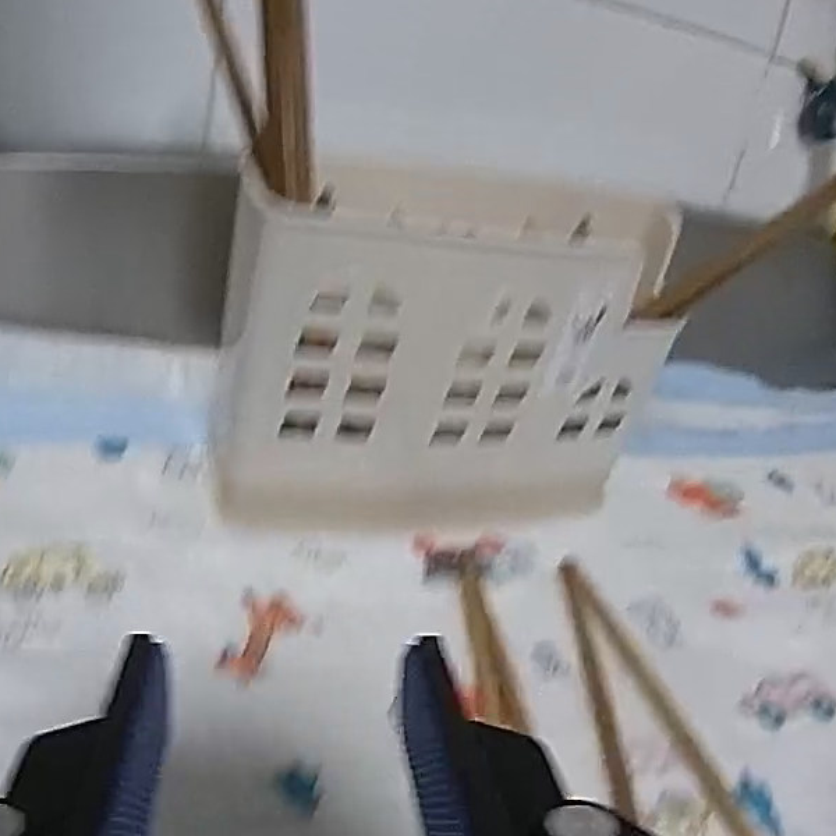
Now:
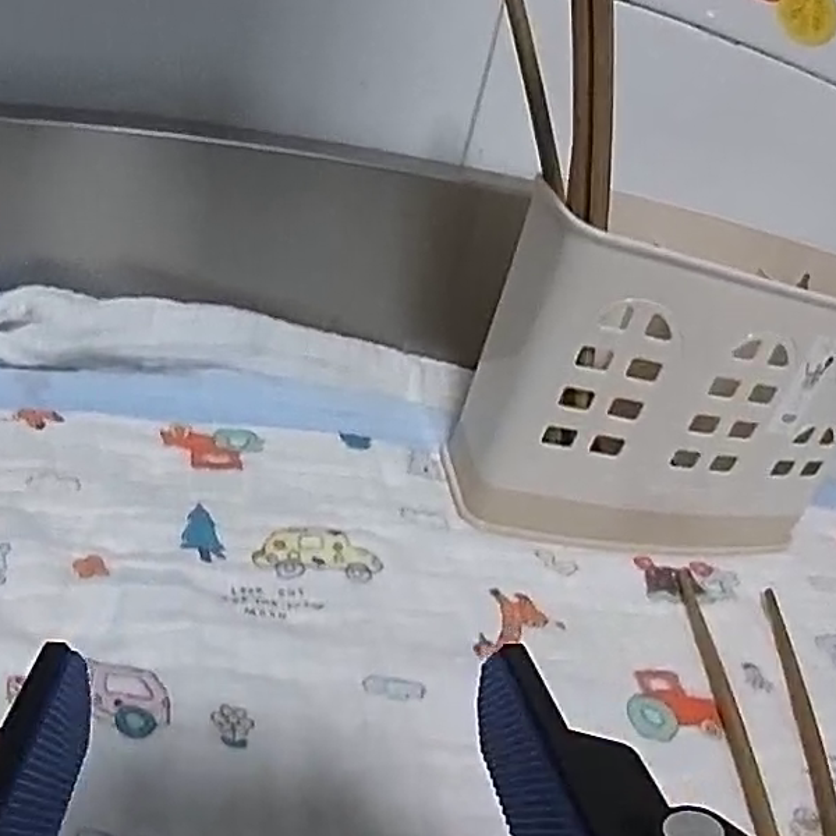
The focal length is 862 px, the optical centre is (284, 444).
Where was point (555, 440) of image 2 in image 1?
[295, 431]
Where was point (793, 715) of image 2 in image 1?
[589, 700]
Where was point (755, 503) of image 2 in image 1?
[547, 468]
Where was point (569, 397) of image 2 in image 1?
[299, 385]
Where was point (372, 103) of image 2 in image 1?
[102, 98]
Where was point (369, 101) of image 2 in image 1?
[99, 95]
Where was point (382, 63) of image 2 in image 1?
[106, 55]
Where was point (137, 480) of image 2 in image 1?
out of view
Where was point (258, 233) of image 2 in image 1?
out of view
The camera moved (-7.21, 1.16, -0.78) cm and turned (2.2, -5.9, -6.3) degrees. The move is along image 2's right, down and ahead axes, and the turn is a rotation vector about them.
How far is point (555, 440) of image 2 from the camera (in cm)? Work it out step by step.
Same point in image 1: (295, 431)
Lens distortion: too large to triangulate
Estimated depth ≈ 34.1 cm
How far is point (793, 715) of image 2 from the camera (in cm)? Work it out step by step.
Same point in image 1: (589, 700)
Lens distortion: too large to triangulate
Estimated depth ≈ 29.8 cm
